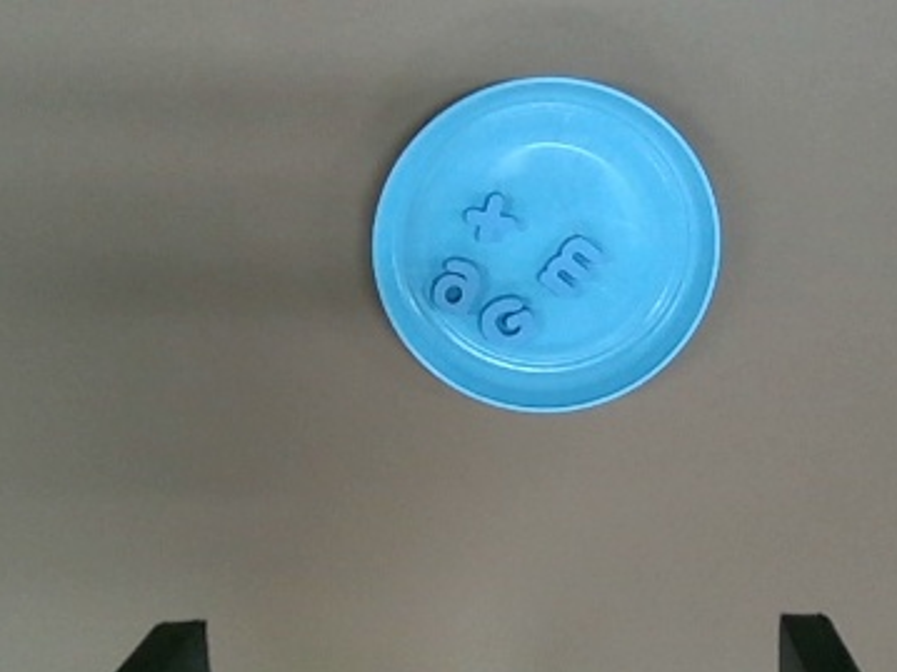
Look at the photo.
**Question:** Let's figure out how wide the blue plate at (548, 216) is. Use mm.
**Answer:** approximately 196 mm

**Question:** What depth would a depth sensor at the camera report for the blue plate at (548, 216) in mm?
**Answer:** approximately 560 mm

